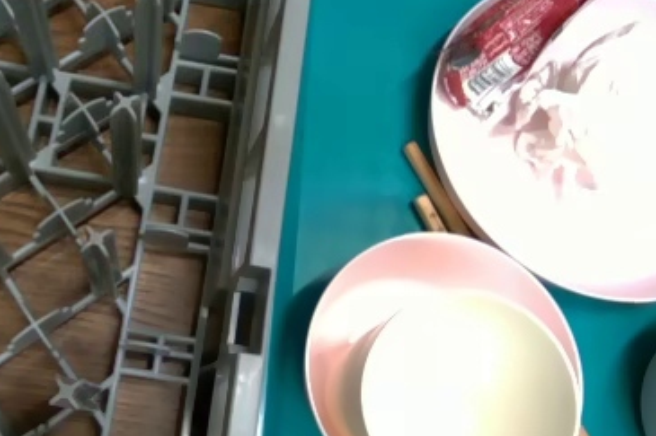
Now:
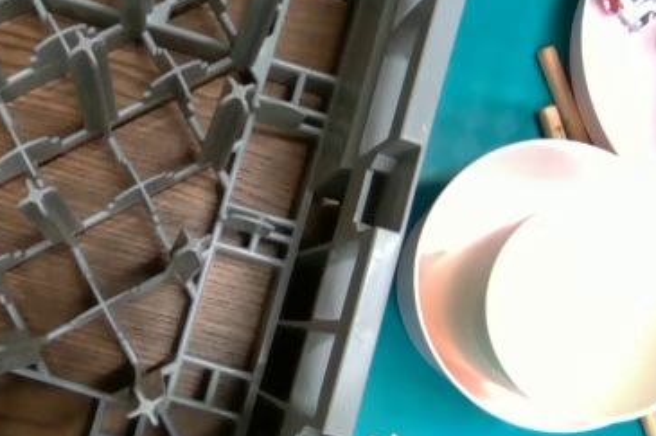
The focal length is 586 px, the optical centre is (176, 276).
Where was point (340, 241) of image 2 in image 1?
[221, 361]
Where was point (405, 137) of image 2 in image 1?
[254, 262]
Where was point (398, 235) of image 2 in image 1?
[259, 357]
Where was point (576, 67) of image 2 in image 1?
[436, 158]
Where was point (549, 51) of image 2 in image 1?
[411, 146]
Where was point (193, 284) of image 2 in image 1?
[101, 412]
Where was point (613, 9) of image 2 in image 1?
[462, 103]
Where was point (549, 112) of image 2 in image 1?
[422, 200]
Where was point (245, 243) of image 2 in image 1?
[149, 364]
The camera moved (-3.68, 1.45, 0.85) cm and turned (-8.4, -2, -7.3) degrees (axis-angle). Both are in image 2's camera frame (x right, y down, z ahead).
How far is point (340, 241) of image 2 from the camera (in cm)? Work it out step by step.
Match in image 1: (221, 361)
Lens distortion: small
Corrected for the turn = (221, 361) rotated by (8.4, 2, 7.3) degrees = (235, 281)
Shift in x = 235 - 340 = -105 px
Pixels from centre = 235 - 176 = 59 px
Depth = (focal length · move right - pixels from centre · move ahead) / shift = (586 · (-3.68) - 59 · 0.85) / (-105) = (-2156.48 - 50.15) / (-105) = -2206.63 / (-105) = 21.0 cm
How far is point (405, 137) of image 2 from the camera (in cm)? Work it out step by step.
Match in image 1: (254, 262)
Lens distortion: small
Corrected for the turn = (254, 262) rotated by (8.4, 2, 7.3) degrees = (283, 187)
Shift in x = 283 - 405 = -122 px
Pixels from centre = 283 - 176 = 107 px
Depth = (focal length · move right - pixels from centre · move ahead) / shift = (586 · (-3.68) - 107 · 0.85) / (-122) = (-2156.48 - 90.95) / (-122) = -2247.43 / (-122) = 18.4 cm
